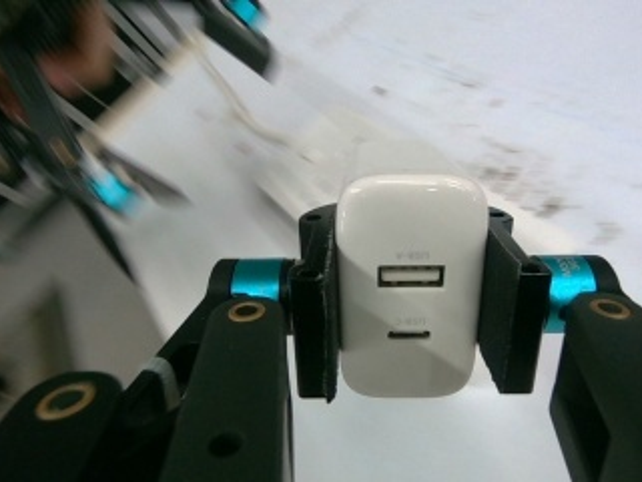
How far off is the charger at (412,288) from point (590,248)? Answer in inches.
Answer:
about 7.0 in
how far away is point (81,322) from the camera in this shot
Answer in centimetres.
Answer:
about 165.3 cm
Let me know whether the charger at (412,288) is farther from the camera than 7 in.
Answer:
nope
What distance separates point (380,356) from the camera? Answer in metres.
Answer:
about 0.098 m
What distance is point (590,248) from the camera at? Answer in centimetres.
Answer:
about 21.9 cm
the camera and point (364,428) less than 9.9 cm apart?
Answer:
nope
